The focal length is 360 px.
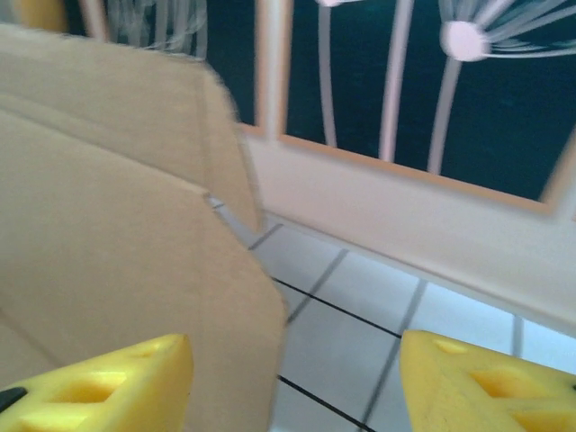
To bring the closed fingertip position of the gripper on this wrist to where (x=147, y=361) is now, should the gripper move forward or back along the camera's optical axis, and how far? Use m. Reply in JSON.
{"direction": "back", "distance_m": 0.019}

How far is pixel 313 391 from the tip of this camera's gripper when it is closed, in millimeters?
228

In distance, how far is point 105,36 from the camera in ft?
1.895

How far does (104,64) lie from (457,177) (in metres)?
0.359

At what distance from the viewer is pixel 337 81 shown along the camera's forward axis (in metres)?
0.410

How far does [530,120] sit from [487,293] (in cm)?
19.4

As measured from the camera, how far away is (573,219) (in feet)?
1.133

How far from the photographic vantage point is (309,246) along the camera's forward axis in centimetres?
45.7

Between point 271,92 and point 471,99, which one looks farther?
point 271,92

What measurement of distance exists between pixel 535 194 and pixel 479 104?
0.107m

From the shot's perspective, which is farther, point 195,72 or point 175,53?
point 175,53

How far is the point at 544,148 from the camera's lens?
33.4 centimetres

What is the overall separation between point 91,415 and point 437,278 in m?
0.423

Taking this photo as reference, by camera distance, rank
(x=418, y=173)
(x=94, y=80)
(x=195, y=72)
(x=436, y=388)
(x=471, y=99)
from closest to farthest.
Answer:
(x=436, y=388) < (x=195, y=72) < (x=94, y=80) < (x=471, y=99) < (x=418, y=173)

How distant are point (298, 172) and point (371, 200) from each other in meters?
0.108

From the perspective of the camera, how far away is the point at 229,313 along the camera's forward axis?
0.146 metres

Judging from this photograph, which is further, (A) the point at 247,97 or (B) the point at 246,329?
(A) the point at 247,97

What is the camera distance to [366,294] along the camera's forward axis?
1.278 ft

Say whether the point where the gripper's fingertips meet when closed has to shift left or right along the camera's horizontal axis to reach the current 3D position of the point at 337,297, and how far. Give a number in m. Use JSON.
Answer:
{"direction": "right", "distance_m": 0.051}

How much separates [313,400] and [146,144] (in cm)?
24.3

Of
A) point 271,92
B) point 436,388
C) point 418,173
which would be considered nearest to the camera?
point 436,388

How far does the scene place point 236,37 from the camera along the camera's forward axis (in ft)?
1.487

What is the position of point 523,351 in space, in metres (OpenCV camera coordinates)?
(0.219, 0.122, 0.327)

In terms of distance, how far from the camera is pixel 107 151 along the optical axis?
0.493ft

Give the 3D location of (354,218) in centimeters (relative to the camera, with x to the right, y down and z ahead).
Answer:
(8.9, -0.2, 47.5)

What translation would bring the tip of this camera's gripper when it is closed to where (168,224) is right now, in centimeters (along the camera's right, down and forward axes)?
(-5.1, -3.2, 5.3)

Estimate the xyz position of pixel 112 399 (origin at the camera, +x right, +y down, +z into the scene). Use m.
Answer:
(-0.030, 0.031, 0.061)
